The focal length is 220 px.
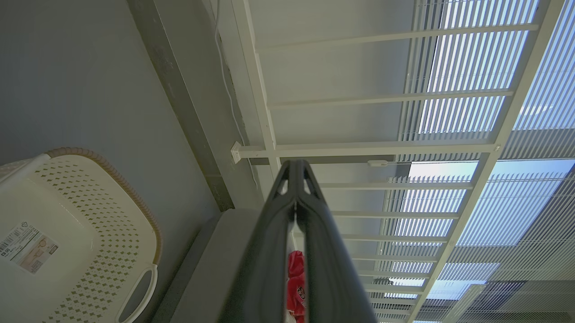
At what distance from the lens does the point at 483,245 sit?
4.239ft

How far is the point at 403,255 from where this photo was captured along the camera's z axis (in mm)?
1305

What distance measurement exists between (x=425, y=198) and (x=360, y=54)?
2.440 ft

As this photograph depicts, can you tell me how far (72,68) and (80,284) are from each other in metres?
0.417

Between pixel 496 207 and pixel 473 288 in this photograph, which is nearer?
pixel 496 207

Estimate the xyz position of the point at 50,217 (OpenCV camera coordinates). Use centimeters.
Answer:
(-41.8, 11.4, 36.2)

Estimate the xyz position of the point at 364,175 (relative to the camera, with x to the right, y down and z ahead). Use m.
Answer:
(0.416, 0.119, 1.159)

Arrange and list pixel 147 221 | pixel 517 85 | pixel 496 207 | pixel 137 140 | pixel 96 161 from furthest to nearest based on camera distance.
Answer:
pixel 496 207
pixel 517 85
pixel 137 140
pixel 147 221
pixel 96 161

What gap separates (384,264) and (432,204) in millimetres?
572

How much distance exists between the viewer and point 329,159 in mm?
1121

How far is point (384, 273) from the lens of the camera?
138.6 cm

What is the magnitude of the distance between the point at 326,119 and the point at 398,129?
32.5 cm

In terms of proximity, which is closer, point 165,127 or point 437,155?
point 165,127

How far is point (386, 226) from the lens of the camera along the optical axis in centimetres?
119.2

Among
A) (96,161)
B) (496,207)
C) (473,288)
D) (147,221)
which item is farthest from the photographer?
(473,288)

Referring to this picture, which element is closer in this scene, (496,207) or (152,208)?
(152,208)

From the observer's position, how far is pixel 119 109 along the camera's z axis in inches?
20.02

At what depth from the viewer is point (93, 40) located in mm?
449

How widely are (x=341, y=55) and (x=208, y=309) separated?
96.0 centimetres

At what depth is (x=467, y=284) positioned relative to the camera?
5.072 ft

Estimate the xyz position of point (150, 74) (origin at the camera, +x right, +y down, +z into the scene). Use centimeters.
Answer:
(-38.1, -22.0, 60.2)

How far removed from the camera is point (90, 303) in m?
0.363

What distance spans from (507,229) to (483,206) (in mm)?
281
